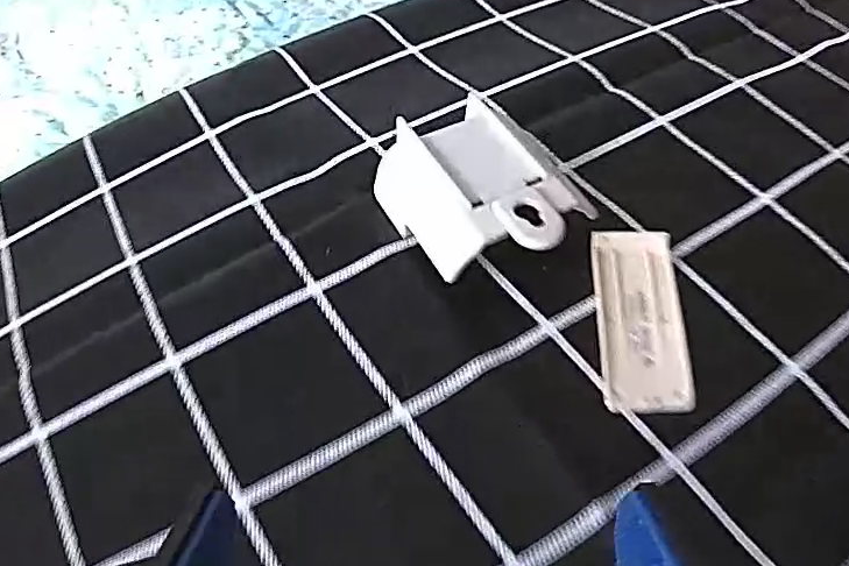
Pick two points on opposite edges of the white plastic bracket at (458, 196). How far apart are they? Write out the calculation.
Real size ≈ 5.0 cm
Edges: (407, 236), (534, 138)
Size in pixels = √((534 - 407)² + (236 - 138)²) = 160 px
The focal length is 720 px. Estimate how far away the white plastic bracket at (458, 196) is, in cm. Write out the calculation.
Depth = focal length × real size / size in pixels = 720 × 5.0 / 160 = 22.5 cm
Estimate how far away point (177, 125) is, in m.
0.282
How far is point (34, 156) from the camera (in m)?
0.797
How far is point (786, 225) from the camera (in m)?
0.215
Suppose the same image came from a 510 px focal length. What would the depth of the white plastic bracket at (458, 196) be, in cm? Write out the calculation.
Depth = focal length × real size / size in pixels = 510 × 5.0 / 160 = 15.9 cm
